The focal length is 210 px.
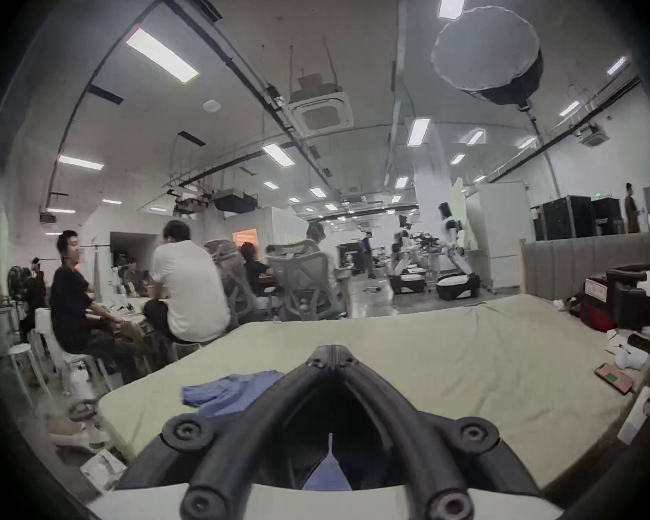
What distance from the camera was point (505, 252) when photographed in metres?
2.479

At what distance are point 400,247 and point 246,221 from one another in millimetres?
5798

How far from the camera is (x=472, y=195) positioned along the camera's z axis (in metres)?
2.932

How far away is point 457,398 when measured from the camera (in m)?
0.383

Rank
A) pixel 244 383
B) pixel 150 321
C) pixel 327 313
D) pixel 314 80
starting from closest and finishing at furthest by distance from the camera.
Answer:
pixel 244 383, pixel 150 321, pixel 327 313, pixel 314 80

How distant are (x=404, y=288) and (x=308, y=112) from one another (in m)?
3.616

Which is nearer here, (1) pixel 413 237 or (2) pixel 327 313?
(2) pixel 327 313

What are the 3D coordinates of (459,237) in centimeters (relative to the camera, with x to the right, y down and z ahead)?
(247.4, -42.2, 327.6)

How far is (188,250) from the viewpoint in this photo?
1.189 metres

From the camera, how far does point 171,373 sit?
633mm

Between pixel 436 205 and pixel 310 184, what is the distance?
474.2 cm

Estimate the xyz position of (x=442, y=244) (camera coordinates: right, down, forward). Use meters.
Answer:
(1.775, -0.237, 2.801)

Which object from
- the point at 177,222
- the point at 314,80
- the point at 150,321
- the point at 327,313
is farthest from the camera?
the point at 314,80

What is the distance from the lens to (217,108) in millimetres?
2306

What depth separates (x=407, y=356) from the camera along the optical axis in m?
0.682

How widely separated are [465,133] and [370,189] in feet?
14.727

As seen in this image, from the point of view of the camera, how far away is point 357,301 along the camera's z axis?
3.951m

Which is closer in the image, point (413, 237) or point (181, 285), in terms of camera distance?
point (181, 285)

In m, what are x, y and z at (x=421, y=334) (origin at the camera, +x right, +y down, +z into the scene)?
(0.446, 0.343, 0.849)

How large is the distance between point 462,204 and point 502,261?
1.377 metres

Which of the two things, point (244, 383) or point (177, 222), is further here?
point (177, 222)

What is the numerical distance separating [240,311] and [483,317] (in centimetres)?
188.5

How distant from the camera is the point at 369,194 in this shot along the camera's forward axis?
8.215 m
